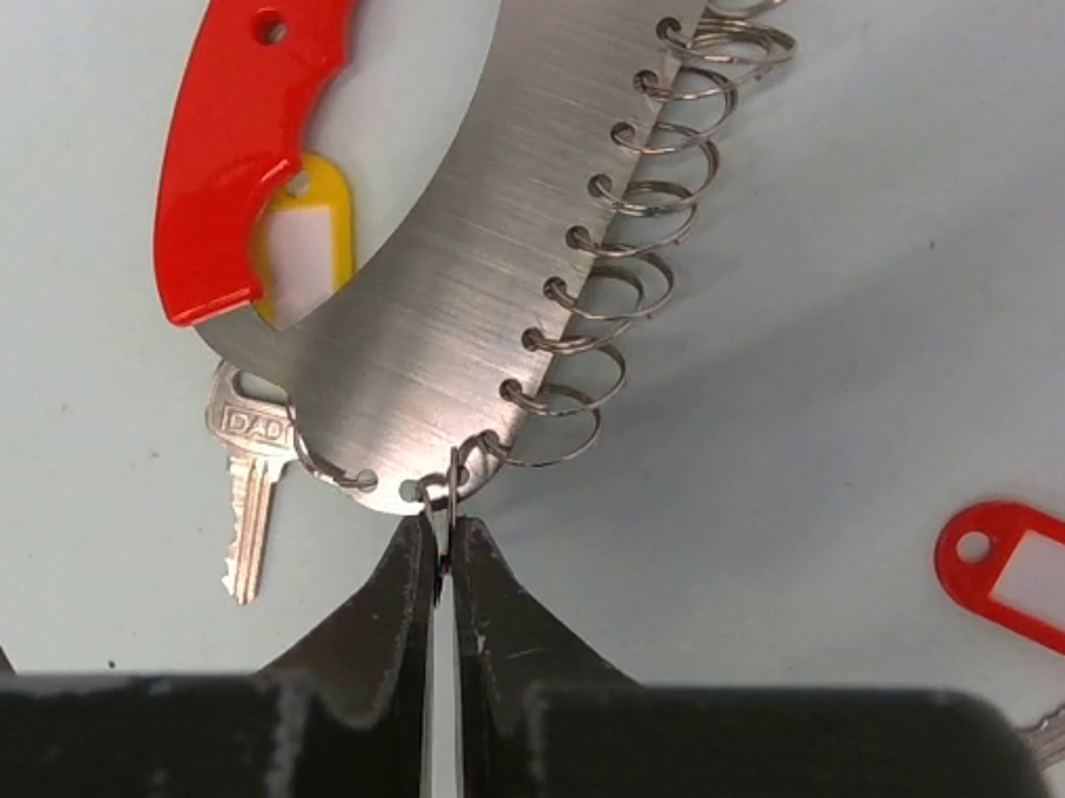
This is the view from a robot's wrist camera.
Prompt: Give the true size of the yellow tag along its longest axis. Answer in millimeters. Answer in a sentence.
Response: The length of the yellow tag is about 31 mm.

Prompt: Check whether the yellow tag measures more than 30 mm from side to side.
Response: nope

Prompt: I'm wondering how far the yellow tag at (305, 237) is from the red-tagged key at (1026, 570). Answer in millimeters. Answer in a sentence.
Response: distance from the red-tagged key at (1026, 570) to the yellow tag at (305, 237) is roughly 150 mm

